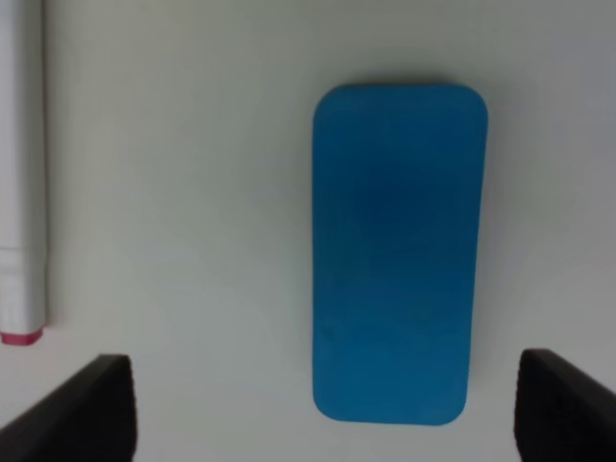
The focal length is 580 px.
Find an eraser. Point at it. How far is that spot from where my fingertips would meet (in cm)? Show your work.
Where the fingertips would meet: pixel (330, 383), depth ≈ 12.0 cm
Eraser: pixel (399, 249), depth ≈ 17.6 cm
Ahead = object depth − fingertip depth = 17.6 − 12.0 = 5.6 cm
Right of the fingertips ≈ 2.3 cm
Down from the fingertips ≈ -2.6 cm
Distance = √(ahead² + right² + down²) = √(5.6² + 2.3² + (-2.6)²) = 6.6 cm
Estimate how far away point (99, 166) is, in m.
0.19
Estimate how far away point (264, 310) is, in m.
0.20
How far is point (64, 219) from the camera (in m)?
0.20
